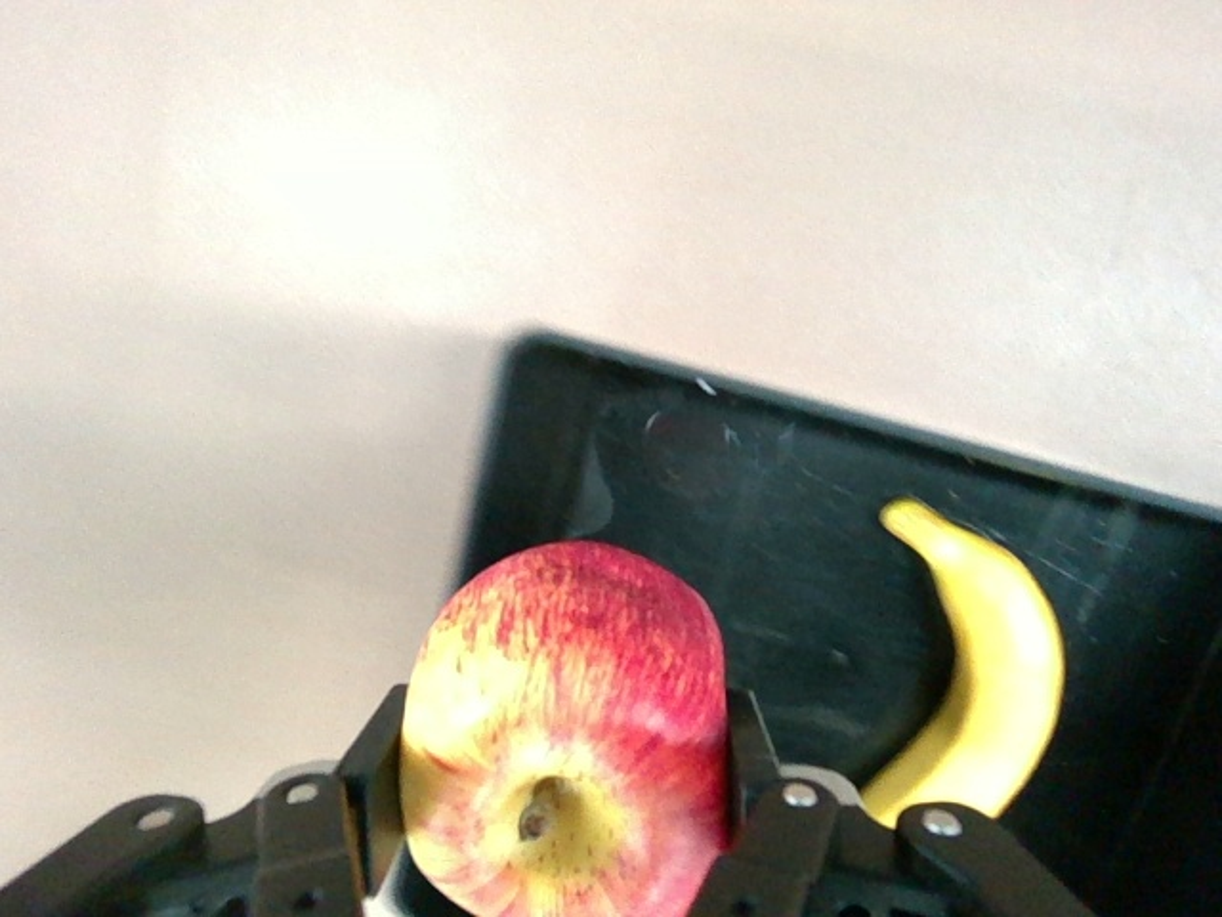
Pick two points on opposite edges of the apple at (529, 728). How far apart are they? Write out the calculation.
Physical span ≈ 5.9 cm
Endpoints: (403, 728), (726, 728)
Apparent span = 726 − 403 = 323 px
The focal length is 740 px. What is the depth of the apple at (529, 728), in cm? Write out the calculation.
Distance from the camera = focal length × physical span / apparent span = 740 × 5.9 / 323 = 13.5 cm
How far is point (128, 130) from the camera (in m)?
0.36
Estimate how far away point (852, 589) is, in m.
0.34
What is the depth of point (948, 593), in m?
0.31
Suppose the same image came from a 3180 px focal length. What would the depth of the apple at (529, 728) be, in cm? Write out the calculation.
Distance from the camera = focal length × physical span / apparent span = 3180 × 5.9 / 323 = 58.1 cm
